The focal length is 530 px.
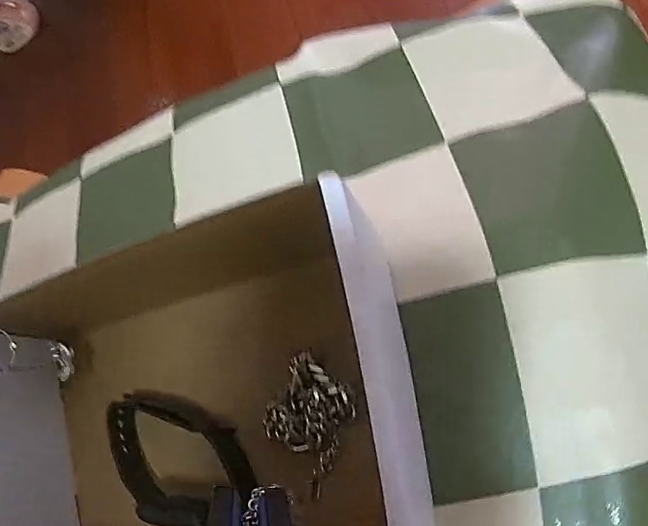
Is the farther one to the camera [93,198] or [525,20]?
[93,198]

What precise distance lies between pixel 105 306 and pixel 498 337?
164mm

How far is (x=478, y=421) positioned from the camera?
7.41 inches

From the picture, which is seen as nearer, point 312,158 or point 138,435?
point 138,435

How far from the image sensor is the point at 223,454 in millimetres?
194

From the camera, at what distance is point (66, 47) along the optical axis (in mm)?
1031

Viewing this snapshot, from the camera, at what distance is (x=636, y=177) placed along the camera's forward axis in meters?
0.210

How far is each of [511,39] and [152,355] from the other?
0.823 ft

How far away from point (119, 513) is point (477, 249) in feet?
0.658

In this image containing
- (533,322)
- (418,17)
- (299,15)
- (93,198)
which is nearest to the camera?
(533,322)

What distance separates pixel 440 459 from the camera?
18.9cm

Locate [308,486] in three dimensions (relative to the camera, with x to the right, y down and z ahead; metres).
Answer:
(-0.005, 0.088, 0.198)

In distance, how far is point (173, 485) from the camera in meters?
0.214

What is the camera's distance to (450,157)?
0.241m

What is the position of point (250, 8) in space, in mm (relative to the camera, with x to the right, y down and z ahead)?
(-116, -473, 894)

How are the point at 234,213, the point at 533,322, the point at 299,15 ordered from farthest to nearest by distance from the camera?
the point at 299,15
the point at 533,322
the point at 234,213

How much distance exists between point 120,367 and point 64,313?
40mm

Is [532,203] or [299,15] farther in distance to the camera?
[299,15]

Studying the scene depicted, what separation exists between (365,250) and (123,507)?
0.170m

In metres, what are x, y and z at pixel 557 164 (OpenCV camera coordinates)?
(0.104, -0.047, 0.219)

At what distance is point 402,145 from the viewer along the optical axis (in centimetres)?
25.8

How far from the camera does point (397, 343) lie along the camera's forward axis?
0.603 ft

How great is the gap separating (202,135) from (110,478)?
0.202 metres
